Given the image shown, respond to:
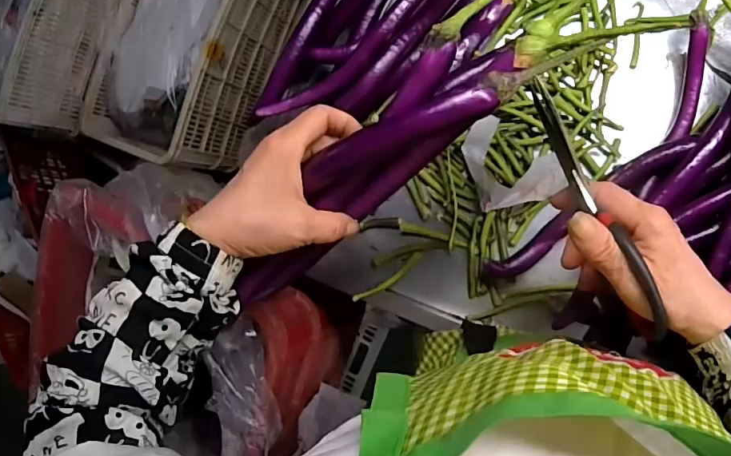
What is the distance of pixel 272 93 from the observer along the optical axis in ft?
1.703

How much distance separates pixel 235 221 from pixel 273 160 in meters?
0.048

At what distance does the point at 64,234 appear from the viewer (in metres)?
0.617

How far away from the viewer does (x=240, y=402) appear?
1.588 feet

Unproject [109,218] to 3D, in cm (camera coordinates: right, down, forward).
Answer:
(-33.1, -1.2, 56.5)

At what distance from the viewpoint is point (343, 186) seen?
14.16 inches

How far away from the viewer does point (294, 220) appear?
1.086 ft

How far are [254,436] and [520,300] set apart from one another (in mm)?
325

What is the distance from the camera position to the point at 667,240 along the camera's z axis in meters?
0.264

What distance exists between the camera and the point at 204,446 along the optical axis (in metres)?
0.858

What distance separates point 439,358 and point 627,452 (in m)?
0.302

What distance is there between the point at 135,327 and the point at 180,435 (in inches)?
27.05

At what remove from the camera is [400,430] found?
228 mm

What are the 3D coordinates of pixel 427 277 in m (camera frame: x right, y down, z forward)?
(0.065, 0.053, 0.522)

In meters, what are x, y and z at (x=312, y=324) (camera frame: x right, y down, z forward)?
(-0.067, 0.116, 0.593)

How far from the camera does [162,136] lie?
1197 millimetres

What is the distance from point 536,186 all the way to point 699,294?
24.1 centimetres
